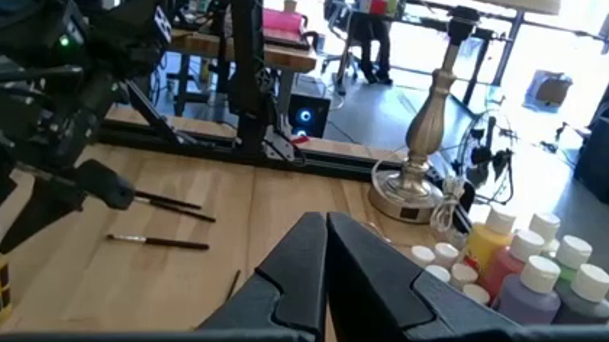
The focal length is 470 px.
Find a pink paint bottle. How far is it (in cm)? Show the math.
Pixel: (509, 261)
Edge pixels: (482, 288), (537, 234)
Size in the image = sqrt((537 - 482)^2 + (288 - 234)^2) = 77 px
Physical size: about 7.8 cm
Distance from the camera = focal length * physical size / size in the image = 470 * 7.8 / 77 = 47.6 cm
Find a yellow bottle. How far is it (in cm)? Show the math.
Pixel: (489, 238)
Edge pixels: (465, 262), (511, 213)
Size in the image = sqrt((511 - 465)^2 + (262 - 213)^2) = 67 px
Physical size: about 7.2 cm
Distance from the camera = focal length * physical size / size in the image = 470 * 7.2 / 67 = 50.5 cm
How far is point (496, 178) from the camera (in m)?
2.917
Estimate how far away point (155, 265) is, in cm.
57.4
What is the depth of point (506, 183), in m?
3.026
